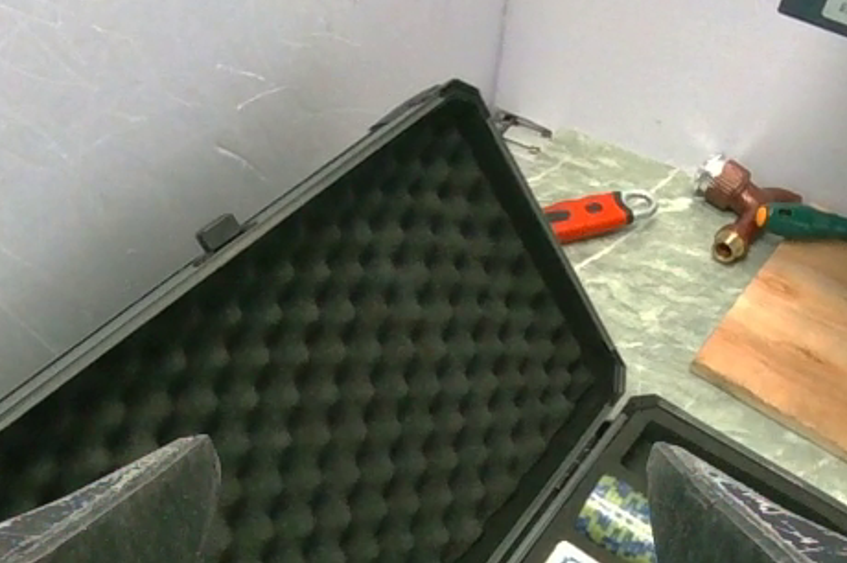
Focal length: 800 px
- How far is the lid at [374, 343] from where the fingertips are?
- About 26.0 cm from the lid at [374, 343].
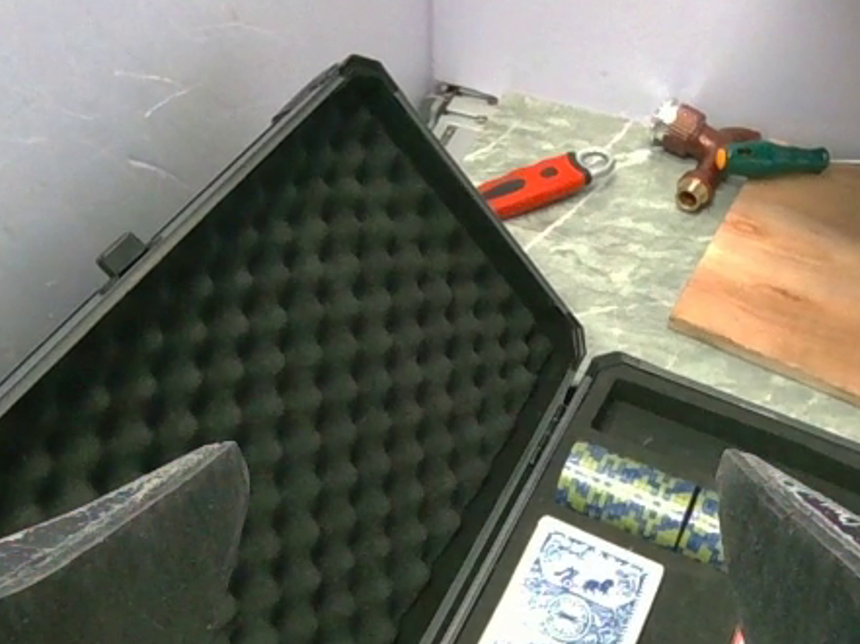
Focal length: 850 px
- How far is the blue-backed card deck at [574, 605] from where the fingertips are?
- About 27.0 cm from the blue-backed card deck at [574, 605].
